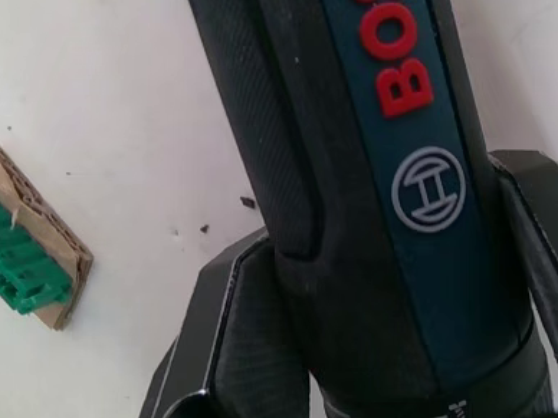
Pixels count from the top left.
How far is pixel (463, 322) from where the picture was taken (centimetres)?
7.1
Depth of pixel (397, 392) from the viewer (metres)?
0.075
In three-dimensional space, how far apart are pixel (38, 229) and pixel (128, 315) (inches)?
1.3
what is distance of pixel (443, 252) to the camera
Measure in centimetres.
6.9
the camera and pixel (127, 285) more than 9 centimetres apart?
yes
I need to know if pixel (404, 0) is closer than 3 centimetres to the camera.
no
